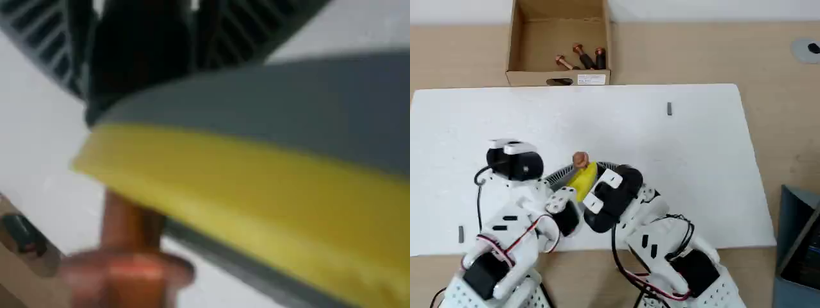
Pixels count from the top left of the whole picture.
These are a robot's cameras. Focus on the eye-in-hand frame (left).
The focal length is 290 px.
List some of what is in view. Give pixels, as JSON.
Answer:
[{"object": "dark sleeve", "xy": [137, 45]}]

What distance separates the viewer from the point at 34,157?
0.268 m

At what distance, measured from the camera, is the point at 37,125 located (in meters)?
0.295

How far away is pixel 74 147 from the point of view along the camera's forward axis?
28.1 cm

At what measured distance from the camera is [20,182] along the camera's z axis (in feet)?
0.823

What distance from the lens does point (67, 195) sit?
0.248 m
